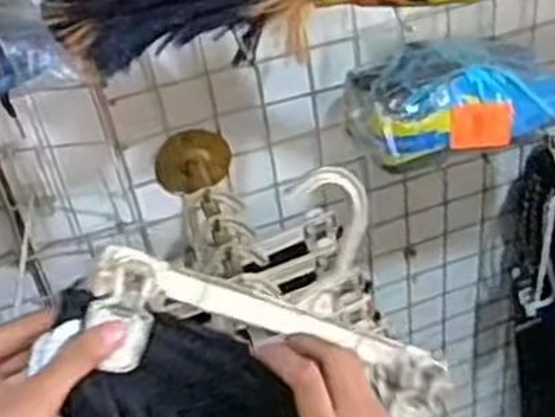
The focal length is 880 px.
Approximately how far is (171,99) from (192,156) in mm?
69

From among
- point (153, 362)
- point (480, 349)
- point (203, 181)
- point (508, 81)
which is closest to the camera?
point (153, 362)

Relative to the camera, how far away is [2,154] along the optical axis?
796mm

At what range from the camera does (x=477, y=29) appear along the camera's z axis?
0.883 m

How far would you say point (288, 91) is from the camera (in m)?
0.875

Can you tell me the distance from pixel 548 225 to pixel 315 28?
1.171 ft

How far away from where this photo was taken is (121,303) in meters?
0.454

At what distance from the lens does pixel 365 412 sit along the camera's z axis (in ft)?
1.588

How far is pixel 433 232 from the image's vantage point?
1.059 m

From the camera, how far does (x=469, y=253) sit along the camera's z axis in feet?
3.602

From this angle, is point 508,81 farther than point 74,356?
Yes

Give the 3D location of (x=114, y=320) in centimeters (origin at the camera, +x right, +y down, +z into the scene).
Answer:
(-8.2, 5.7, 45.0)

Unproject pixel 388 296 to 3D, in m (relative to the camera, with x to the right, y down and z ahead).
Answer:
(0.139, 0.110, 1.098)

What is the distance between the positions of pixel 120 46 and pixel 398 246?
0.505 meters

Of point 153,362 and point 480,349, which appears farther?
point 480,349

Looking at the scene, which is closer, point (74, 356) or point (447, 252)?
point (74, 356)

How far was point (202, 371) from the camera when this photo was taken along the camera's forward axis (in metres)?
0.499

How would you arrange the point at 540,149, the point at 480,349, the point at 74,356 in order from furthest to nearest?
the point at 480,349, the point at 540,149, the point at 74,356

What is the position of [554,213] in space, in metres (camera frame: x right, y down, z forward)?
(0.305, 0.005, 0.961)

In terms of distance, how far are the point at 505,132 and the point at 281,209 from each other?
27.8 cm

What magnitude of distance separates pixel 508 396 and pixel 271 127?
2.180 ft

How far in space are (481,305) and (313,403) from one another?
2.441 feet

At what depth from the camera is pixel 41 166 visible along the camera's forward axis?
81.6 cm
